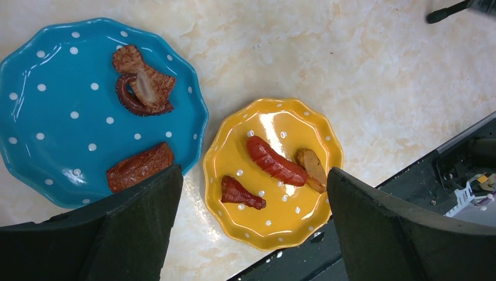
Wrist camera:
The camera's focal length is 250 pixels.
(1) If the blue dotted plate at pixel [71, 132] were pushed directly toward the centre of the photo, which way would it move in the image, left or right?
Solution: Right
(2) Would the blue dotted plate at pixel [71, 132] survive a crop that discards the left half of the image?
Solution: No
